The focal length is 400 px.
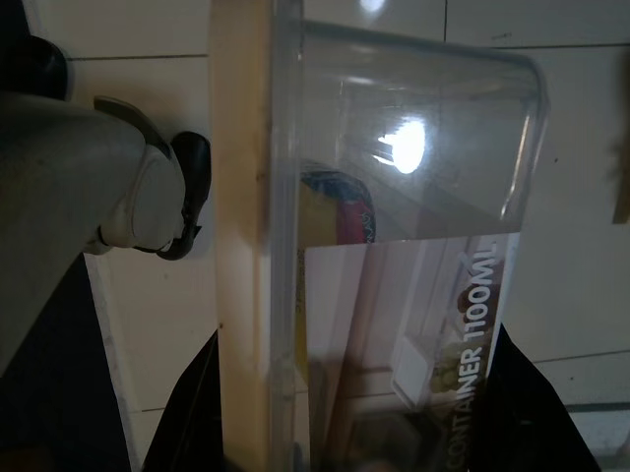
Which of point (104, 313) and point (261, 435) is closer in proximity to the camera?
point (261, 435)

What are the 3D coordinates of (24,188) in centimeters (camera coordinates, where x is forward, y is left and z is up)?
(15.2, 11.2, 1.6)

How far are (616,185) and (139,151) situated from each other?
2.481 ft

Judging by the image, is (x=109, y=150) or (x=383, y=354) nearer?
(x=383, y=354)

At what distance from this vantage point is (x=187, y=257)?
0.62 m

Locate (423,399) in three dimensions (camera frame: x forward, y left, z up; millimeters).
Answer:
(72, -20, -31)

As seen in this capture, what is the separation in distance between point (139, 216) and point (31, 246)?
0.421ft

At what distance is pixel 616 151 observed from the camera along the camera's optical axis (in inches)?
26.02

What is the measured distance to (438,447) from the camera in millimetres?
75

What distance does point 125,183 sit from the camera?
0.811 ft

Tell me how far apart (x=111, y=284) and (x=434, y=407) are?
2.090ft

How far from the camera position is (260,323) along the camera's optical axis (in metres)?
0.06

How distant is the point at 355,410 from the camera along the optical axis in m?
0.07

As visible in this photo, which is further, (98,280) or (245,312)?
(98,280)

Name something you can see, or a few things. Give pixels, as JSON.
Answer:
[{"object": "clear plastic container", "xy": [394, 247]}]

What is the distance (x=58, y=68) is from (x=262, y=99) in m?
0.61

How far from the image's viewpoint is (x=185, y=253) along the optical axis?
1.998ft

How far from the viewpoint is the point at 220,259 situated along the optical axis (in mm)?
64
